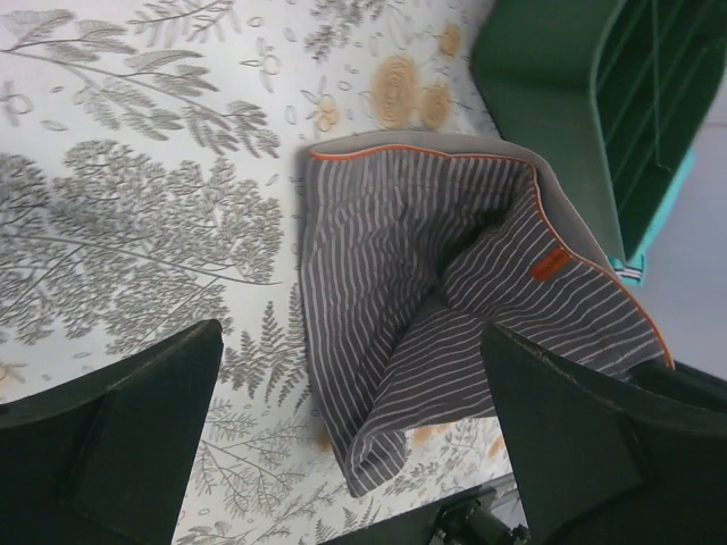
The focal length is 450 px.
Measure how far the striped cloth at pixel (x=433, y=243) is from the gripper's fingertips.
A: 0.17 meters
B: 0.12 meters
A
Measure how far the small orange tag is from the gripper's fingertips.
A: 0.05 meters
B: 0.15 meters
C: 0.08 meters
B
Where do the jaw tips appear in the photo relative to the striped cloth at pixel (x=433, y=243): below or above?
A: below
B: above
A
